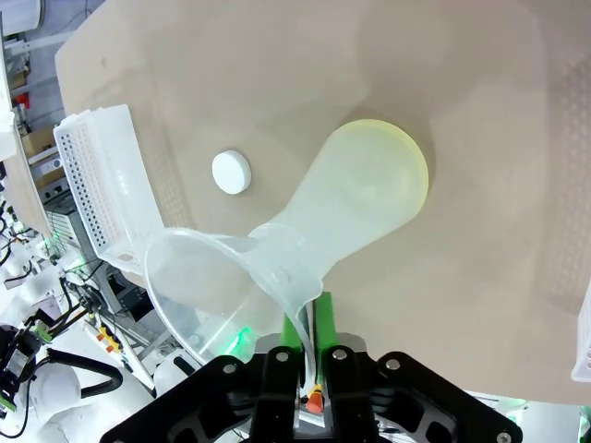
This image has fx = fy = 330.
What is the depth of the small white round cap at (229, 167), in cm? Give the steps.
Physical size ≈ 5.1 cm
Edge pixels: (224, 151), (238, 192)
Size in the image = √((238 - 224)² + (192 - 151)²) = 43 px
Distance = focal length × physical size / size in the image = 330 × 5.1 / 43 = 39.1 cm
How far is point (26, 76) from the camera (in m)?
2.67
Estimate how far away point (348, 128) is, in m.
0.29
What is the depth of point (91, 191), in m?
0.60
